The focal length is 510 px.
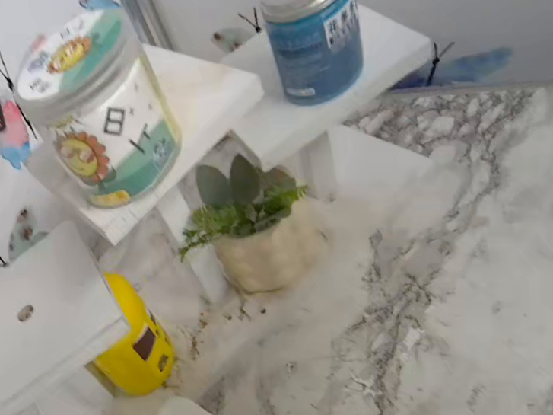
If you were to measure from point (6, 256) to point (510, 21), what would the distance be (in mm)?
606

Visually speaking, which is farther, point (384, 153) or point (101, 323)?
point (384, 153)

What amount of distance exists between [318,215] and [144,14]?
38.0cm

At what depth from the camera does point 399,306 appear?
1.703 feet

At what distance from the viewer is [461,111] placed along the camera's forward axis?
0.661m

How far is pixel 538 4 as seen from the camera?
2.173 feet

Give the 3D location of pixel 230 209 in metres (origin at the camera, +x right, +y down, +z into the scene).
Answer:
(-0.041, 0.002, 0.464)

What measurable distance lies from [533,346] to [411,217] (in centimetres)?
15.7

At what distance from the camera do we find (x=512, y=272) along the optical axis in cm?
52.1

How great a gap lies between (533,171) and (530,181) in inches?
0.46

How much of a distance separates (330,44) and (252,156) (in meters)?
0.094

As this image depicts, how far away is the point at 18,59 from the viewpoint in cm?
58.2

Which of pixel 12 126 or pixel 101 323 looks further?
pixel 12 126

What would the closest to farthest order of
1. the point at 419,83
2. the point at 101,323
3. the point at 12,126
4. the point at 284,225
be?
1. the point at 101,323
2. the point at 284,225
3. the point at 12,126
4. the point at 419,83

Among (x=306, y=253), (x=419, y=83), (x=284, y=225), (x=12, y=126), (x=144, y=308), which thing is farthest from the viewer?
(x=419, y=83)

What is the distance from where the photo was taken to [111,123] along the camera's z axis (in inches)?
12.12

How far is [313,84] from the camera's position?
0.459 metres

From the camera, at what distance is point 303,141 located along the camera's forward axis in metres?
0.465

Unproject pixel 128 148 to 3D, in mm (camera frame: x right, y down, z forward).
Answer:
(-92, -36, 321)

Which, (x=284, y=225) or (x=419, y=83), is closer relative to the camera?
(x=284, y=225)

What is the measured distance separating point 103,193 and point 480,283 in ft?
1.127

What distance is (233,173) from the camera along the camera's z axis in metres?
0.503

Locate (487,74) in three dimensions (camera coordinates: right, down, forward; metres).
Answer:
(0.222, -0.133, 0.726)
